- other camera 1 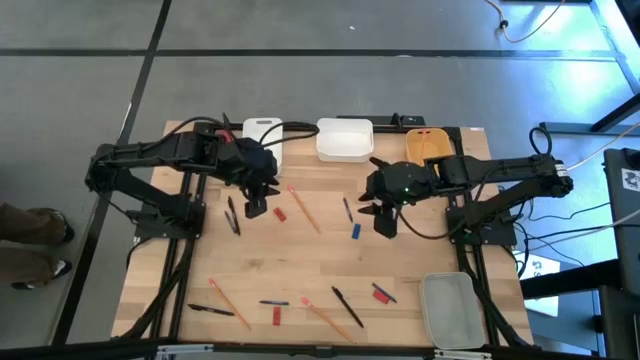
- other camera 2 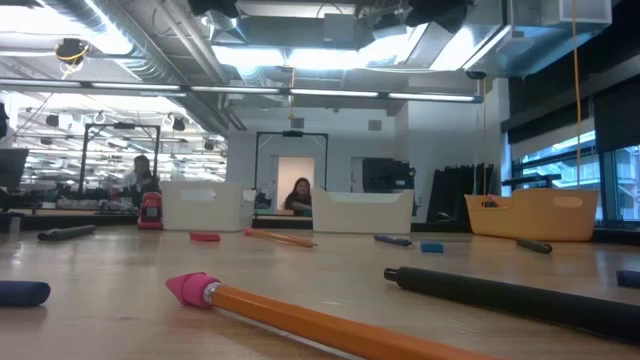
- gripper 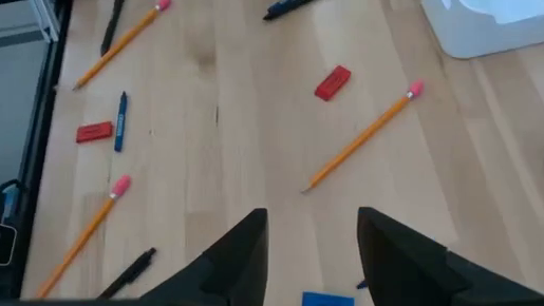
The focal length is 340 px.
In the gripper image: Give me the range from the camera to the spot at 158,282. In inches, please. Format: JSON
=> {"value_in": 14.2}
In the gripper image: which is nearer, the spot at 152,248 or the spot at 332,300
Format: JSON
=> {"value": "spot at 332,300"}
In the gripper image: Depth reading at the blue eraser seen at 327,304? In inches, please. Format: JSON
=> {"value_in": 12.7}
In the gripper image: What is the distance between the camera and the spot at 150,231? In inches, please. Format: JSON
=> {"value_in": 15.2}
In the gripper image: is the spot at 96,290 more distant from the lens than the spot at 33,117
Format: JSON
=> {"value": false}
